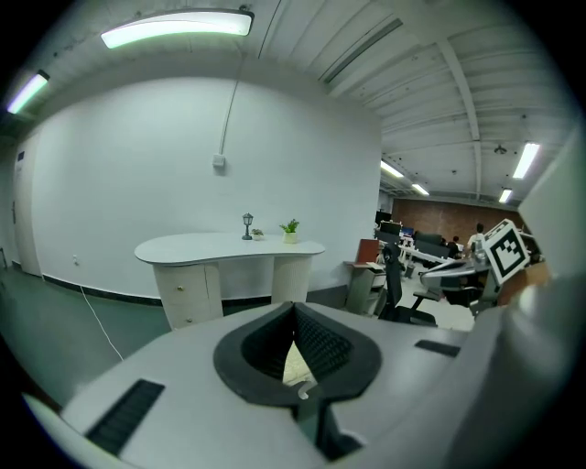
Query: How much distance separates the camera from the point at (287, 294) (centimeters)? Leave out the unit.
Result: 86.1
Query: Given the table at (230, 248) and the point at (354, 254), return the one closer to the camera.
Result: table at (230, 248)
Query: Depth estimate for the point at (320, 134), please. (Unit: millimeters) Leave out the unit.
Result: 1126
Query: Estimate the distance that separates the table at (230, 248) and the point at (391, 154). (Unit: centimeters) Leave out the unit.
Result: 408.2
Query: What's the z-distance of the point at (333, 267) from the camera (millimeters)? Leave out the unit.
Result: 1618
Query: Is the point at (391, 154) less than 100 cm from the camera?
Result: no
